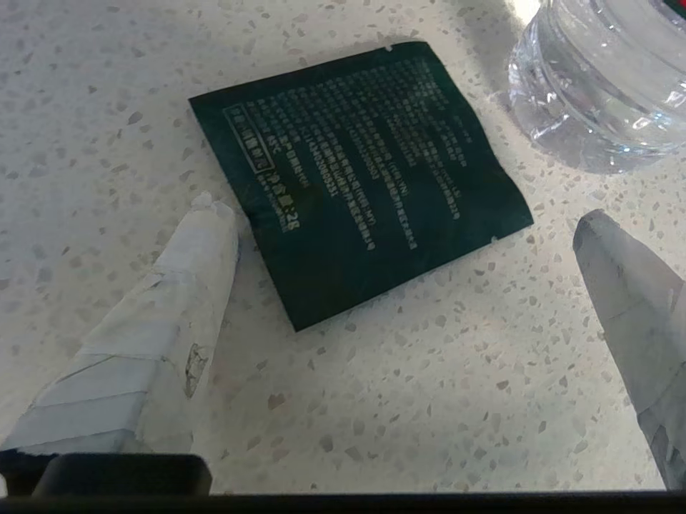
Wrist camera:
1. Order pixel 24,278 and pixel 111,387 by distance to the camera: which is closest?
Pixel 111,387.
2. Compute the depth of pixel 393,128 in camera coordinates.
143 millimeters.
3. In terms of distance from the camera, does pixel 683,158 exceed pixel 584,96?
Yes.
4. Report the point-to-point distance between pixel 29,308 and pixel 24,278.
8 millimeters.
5. Let me know the depth of pixel 29,308.
116 millimeters.
